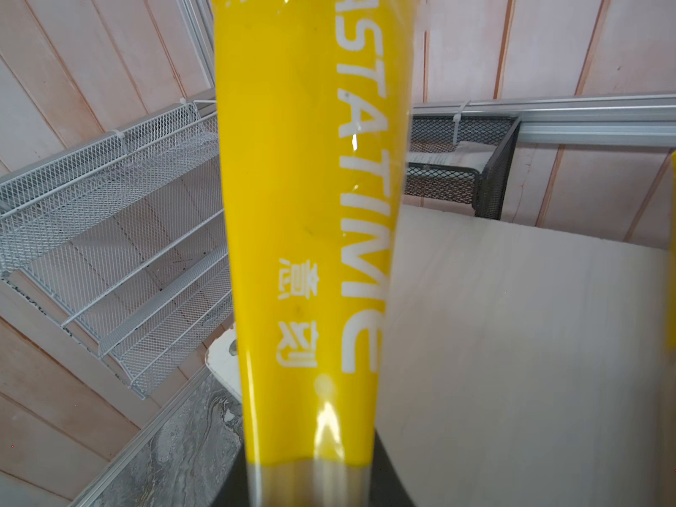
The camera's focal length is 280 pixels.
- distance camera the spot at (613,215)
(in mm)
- 335mm
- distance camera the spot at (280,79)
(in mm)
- 64mm
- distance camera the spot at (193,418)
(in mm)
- 504mm
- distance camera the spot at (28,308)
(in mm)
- 358mm
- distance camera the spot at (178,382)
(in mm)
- 589mm
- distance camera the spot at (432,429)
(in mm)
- 133mm
